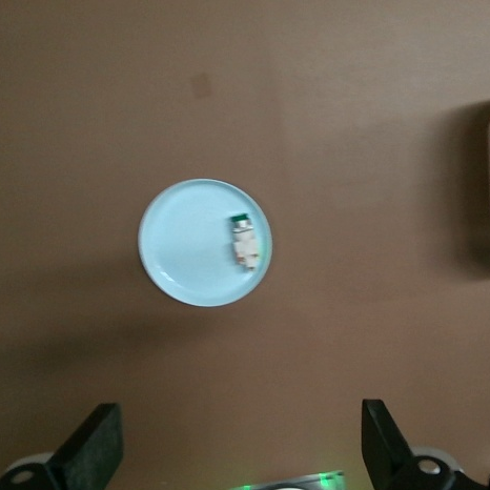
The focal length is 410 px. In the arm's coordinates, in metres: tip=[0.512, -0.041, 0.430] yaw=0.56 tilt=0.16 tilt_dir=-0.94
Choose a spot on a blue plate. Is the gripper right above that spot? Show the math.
Blue plate: at (185, 239)
Where the gripper would land: (258, 227)
Offset right in the picture ≈ -0.106 m
Offset up in the picture ≈ -0.017 m
Picture right, in the arm's axes = (cos(yaw), sin(yaw)) = (cos(0.56), sin(0.56)) = (0.847, 0.531)
Picture up, in the arm's axes = (-sin(yaw), cos(yaw)) = (-0.531, 0.847)
Move = offset right · picture right + offset up · picture up = -0.106 · (0.847, 0.531) + (-0.017) · (-0.531, 0.847) = (-0.081, -0.071) m
Target = tip + move = (0.512, -0.041) + (-0.081, -0.071) = (0.431, -0.112) m
Length of the move = √((-0.081)² + (-0.071)²) = 0.108 m
Lined up (within 0.02 m)? 0.108 ≥ 0.02, so no
